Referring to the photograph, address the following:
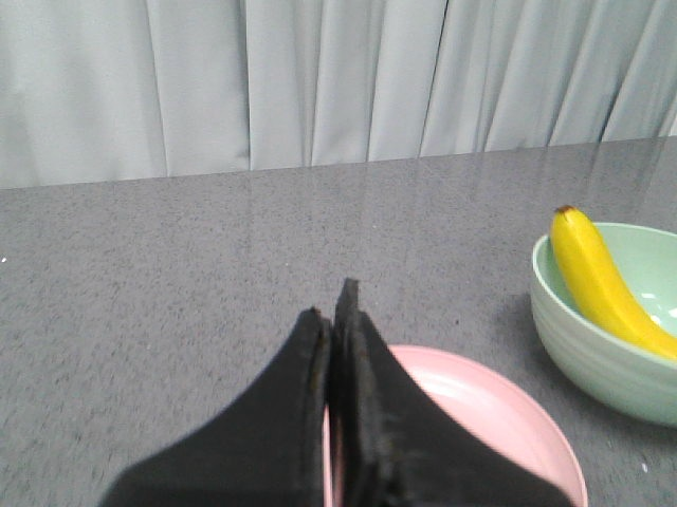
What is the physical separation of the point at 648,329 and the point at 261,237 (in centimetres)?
39.3

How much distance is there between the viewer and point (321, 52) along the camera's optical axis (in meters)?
0.716

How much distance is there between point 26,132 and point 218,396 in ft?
1.525

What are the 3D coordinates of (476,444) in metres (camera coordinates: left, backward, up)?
(-0.018, -0.069, -0.028)

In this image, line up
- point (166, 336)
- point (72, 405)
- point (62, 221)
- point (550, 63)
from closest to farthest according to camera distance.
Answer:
point (72, 405) → point (166, 336) → point (62, 221) → point (550, 63)

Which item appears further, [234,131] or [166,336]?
[234,131]

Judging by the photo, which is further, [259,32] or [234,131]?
[234,131]

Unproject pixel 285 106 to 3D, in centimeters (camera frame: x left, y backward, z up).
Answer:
(7.7, -73.5, 17.6)

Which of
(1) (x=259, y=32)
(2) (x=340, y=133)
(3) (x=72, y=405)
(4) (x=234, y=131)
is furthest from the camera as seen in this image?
(2) (x=340, y=133)

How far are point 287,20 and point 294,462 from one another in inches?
27.01

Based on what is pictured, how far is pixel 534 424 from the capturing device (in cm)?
36.3

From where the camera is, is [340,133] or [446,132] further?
[446,132]

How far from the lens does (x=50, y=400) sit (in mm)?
384

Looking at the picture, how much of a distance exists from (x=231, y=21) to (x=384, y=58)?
0.228 meters

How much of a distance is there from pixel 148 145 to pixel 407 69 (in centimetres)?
38.7

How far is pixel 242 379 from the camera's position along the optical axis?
411mm

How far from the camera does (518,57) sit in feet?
2.695

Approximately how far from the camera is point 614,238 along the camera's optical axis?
1.566 ft

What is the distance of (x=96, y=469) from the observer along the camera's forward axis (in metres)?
0.338

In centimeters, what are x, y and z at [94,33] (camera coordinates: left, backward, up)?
(29.0, -62.0, 23.4)

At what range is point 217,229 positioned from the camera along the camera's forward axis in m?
0.613

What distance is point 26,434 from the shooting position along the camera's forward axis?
1.175 ft

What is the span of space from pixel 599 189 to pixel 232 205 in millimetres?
542
